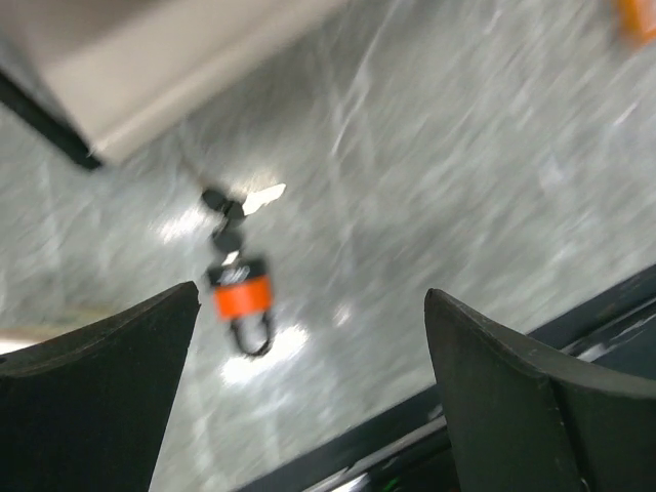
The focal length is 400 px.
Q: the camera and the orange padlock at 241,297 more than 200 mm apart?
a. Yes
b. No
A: a
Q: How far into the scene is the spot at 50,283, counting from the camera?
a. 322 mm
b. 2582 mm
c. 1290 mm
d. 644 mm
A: a
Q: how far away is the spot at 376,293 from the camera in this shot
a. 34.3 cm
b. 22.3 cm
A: a
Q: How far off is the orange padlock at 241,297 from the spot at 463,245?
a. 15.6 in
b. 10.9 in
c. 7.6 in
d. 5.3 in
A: c
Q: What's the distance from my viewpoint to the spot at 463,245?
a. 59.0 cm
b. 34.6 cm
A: b
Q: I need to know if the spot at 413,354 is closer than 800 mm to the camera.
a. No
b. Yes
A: b
